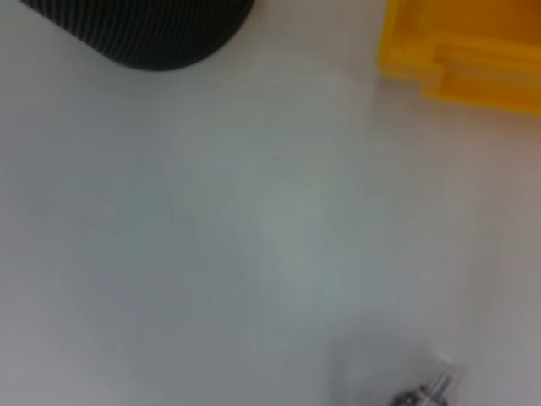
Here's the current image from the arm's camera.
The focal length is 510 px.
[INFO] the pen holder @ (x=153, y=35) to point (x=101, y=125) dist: 5.3 centimeters
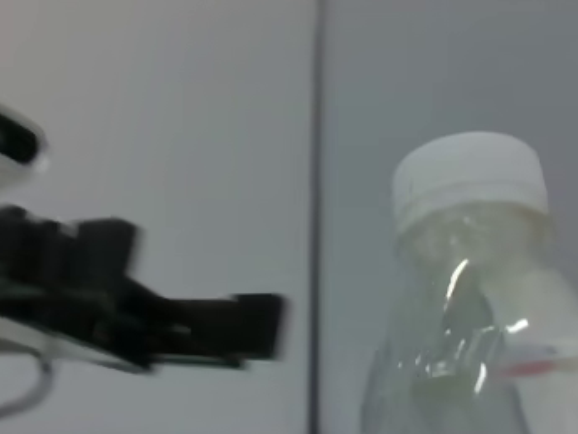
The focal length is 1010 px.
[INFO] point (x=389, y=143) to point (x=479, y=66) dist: 12.0 centimeters
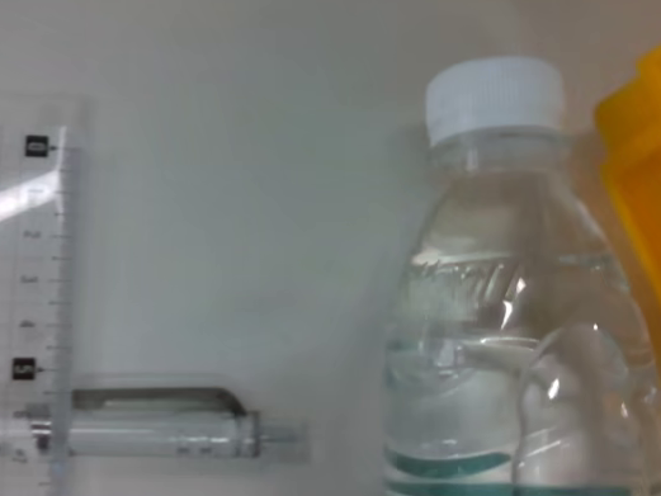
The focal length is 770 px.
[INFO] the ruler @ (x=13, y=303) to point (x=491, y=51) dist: 14.5 centimeters
